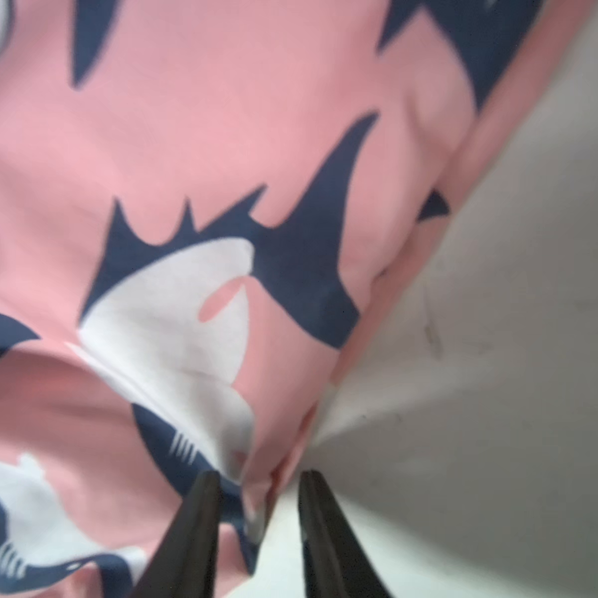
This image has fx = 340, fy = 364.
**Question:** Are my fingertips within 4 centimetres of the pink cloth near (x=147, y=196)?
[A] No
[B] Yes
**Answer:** A

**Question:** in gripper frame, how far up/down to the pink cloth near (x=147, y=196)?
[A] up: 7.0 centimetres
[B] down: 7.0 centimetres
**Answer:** A

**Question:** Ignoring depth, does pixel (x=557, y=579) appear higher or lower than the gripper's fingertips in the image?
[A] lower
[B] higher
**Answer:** A

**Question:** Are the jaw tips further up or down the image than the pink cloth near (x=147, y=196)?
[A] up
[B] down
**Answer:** B

